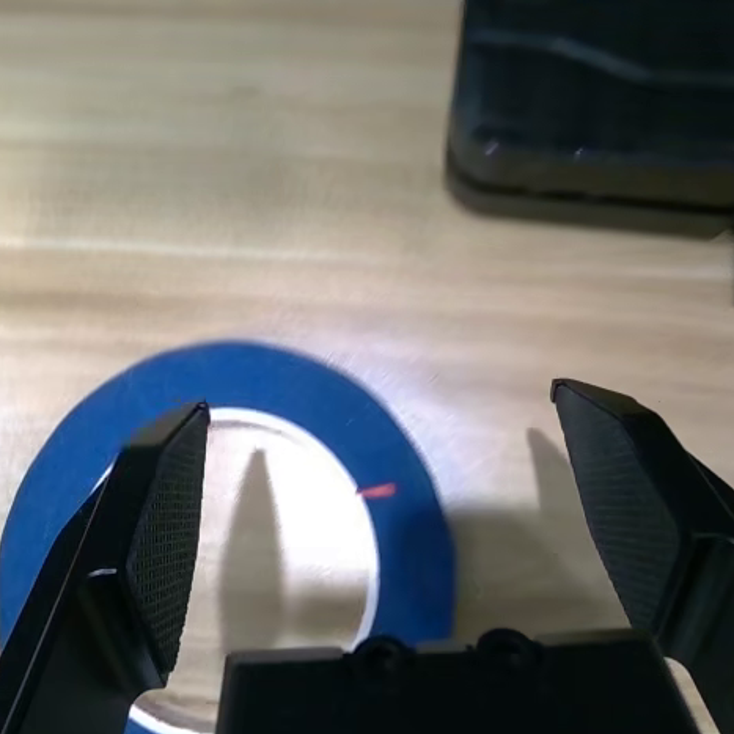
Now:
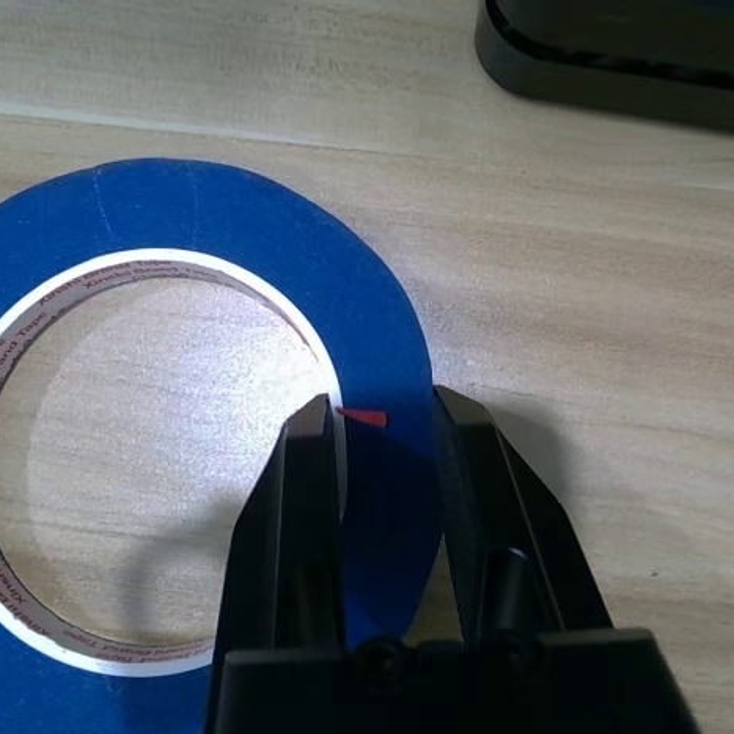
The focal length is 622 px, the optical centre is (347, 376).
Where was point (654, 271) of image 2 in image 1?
[591, 339]
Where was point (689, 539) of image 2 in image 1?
hidden
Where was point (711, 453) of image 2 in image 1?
hidden
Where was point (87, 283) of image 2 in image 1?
moved
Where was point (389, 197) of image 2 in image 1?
[385, 294]
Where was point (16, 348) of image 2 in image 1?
moved
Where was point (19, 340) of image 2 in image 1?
moved
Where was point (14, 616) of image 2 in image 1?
hidden
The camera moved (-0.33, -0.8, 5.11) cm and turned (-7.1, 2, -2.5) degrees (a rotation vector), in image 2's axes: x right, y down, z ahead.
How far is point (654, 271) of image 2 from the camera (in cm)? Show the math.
Same point in image 1: (591, 339)
Lens distortion: small
Without the rotation = (591, 339) rotated by (7.1, -2, 2.5) degrees = (573, 272)
Parallax in x = 573 − 654 = -81 px
Pixels from centre = 573 − 347 = 226 px
Depth = (focal length × move right − pixels from centre × move ahead) / parallax = (622 × (-0.33) − 226 × 5.11) / (-81) = (-205.26 − 1154.86) / (-81) = -1360.12 / (-81) = 16.8 cm
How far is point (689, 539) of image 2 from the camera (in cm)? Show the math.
Same point in image 1: hidden, so can't triangulate
Depth ≈ 15.8 cm
